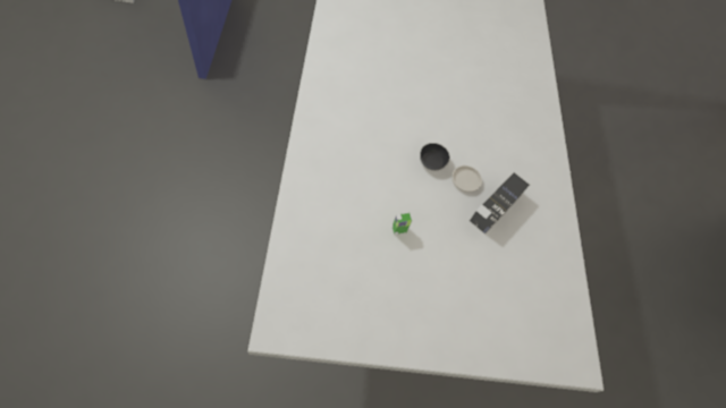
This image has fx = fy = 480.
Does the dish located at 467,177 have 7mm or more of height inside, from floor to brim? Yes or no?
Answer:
yes
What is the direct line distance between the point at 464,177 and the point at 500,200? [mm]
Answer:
116
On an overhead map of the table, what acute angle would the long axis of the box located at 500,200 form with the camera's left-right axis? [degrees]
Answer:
46
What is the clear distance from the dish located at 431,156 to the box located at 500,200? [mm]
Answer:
127
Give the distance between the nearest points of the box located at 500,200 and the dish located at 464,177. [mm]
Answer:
36
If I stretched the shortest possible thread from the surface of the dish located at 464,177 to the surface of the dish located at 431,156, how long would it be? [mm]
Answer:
21
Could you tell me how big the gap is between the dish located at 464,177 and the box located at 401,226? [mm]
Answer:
164
